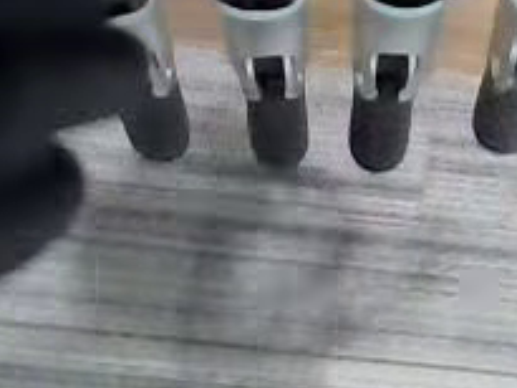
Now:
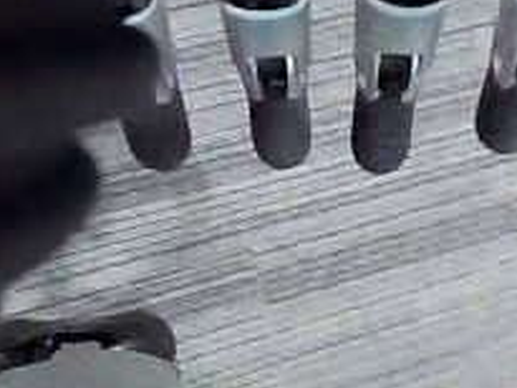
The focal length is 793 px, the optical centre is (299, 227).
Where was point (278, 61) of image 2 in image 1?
on the gripper
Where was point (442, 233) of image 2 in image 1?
out of view
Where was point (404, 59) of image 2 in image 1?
on the gripper
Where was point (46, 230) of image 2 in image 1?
on the gripper
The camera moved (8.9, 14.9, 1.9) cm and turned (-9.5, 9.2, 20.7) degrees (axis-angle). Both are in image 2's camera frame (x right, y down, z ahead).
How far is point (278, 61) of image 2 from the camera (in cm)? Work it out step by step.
Same point in image 1: it moves with the camera, so can't triangulate
Estimated depth: about 14.3 cm
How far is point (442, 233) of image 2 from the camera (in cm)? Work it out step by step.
Same point in image 1: out of view, so can't triangulate
Estimated depth: about 63.8 cm
